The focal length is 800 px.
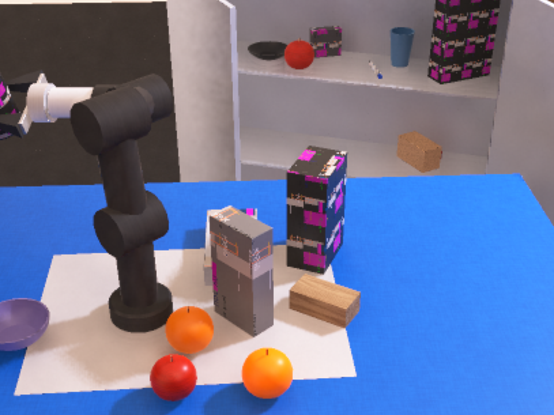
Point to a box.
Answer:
(242,270)

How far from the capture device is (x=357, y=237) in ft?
4.73

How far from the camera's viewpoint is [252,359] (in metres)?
1.07

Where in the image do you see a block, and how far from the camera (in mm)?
(324, 301), 1219 mm

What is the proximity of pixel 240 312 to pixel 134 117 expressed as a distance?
334 millimetres

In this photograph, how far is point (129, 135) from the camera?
1.08 meters

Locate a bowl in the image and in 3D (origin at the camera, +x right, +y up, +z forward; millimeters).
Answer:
(12, 324), at (-406, -180, 1224)

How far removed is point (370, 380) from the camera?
112.3 centimetres

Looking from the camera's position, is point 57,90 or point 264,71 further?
point 264,71

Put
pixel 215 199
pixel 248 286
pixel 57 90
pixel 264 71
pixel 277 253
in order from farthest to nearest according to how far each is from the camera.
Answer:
pixel 264 71
pixel 215 199
pixel 277 253
pixel 57 90
pixel 248 286

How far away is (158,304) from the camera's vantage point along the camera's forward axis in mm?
1218

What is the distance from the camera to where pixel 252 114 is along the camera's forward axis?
2.49m

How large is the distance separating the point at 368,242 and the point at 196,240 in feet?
1.01

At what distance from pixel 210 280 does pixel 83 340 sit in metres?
0.23

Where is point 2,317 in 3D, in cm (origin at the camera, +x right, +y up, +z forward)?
(-42.2, -16.9, 122.2)

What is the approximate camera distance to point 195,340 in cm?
113.7

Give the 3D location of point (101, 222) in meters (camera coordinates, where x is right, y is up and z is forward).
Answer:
(-0.251, -0.021, 1.142)

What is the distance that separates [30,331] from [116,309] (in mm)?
136

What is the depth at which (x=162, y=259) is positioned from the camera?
1.39 meters
